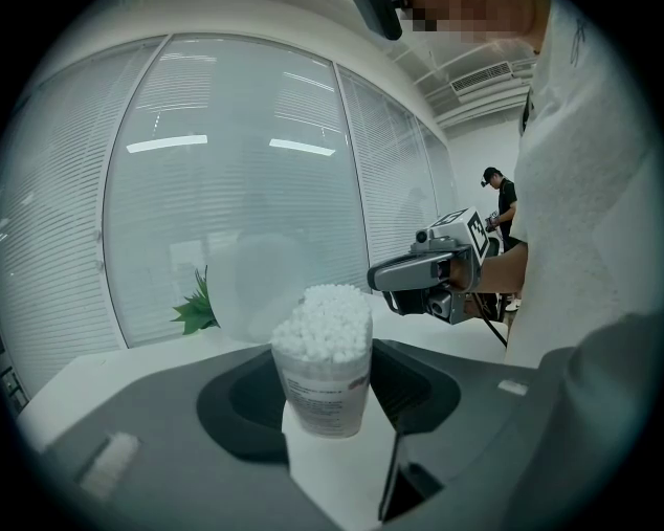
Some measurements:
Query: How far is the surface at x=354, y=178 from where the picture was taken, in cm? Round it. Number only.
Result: 74
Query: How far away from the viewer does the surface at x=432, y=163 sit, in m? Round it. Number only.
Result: 1.35
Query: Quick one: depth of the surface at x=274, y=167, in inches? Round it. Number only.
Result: 21
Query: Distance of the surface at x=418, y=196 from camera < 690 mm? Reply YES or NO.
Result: NO
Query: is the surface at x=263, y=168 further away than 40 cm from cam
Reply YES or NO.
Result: YES
